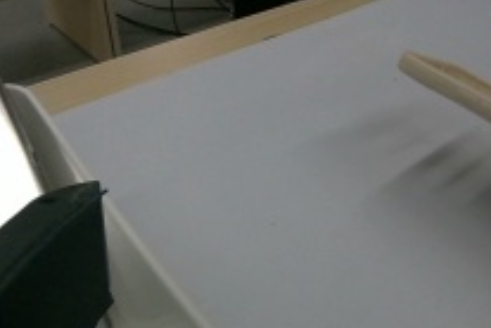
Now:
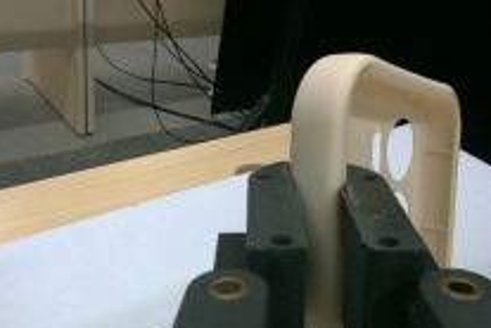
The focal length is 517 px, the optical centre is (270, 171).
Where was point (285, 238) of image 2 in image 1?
on the gripper
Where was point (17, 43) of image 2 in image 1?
out of view
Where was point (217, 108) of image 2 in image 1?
hidden
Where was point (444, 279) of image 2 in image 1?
on the gripper
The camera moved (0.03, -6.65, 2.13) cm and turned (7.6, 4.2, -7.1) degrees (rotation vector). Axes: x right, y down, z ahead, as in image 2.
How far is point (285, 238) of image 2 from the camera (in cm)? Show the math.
Same point in image 1: it moves with the camera, so can't triangulate
Depth by eye: about 8.1 cm
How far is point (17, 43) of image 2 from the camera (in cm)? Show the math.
Same point in image 1: out of view, so can't triangulate
Depth by eye: about 153.3 cm
